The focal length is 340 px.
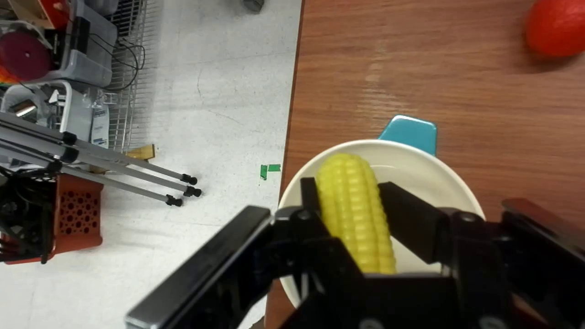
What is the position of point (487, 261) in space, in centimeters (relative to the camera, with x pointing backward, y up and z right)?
(-9.3, -2.7, 5.4)

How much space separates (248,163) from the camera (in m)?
1.129

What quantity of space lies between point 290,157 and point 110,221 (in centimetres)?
122.9

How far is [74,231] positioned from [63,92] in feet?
1.565

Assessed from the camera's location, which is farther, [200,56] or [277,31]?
[200,56]

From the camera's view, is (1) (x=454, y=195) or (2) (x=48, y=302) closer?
(1) (x=454, y=195)

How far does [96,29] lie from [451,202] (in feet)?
4.262

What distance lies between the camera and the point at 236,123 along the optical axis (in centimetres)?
116.2

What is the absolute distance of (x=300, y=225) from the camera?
120mm

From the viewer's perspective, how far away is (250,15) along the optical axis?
1197 mm

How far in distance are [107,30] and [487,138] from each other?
1.312 meters

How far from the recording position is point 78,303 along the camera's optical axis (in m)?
1.283

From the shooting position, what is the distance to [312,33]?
0.298 metres

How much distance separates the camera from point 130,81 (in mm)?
1253

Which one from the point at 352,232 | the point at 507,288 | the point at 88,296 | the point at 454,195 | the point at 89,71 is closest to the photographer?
the point at 507,288

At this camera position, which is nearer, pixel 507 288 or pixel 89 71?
pixel 507 288

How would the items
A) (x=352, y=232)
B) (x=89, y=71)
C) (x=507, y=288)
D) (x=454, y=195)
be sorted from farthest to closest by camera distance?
(x=89, y=71), (x=454, y=195), (x=352, y=232), (x=507, y=288)

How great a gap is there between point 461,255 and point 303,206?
6.2 centimetres

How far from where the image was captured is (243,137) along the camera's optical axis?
1.145m

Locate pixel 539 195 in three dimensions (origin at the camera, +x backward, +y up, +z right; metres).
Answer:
(-0.227, -0.021, 0.167)

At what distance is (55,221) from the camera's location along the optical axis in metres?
1.101

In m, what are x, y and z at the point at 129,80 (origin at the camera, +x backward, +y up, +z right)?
(-1.257, 0.316, -0.610)

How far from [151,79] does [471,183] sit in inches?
51.28
